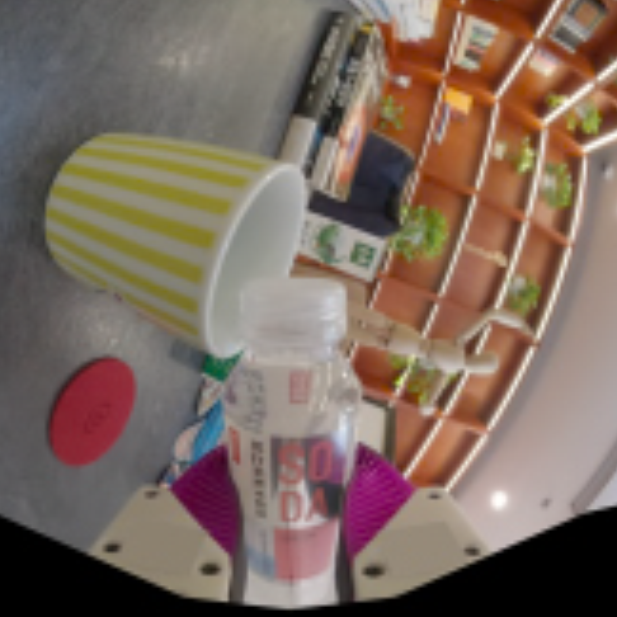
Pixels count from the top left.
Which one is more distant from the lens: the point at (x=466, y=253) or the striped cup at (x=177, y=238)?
point at (x=466, y=253)
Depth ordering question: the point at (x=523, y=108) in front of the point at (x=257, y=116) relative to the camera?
No.
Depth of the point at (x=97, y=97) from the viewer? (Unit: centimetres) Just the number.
9.9
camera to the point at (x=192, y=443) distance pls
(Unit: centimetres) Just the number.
38.3
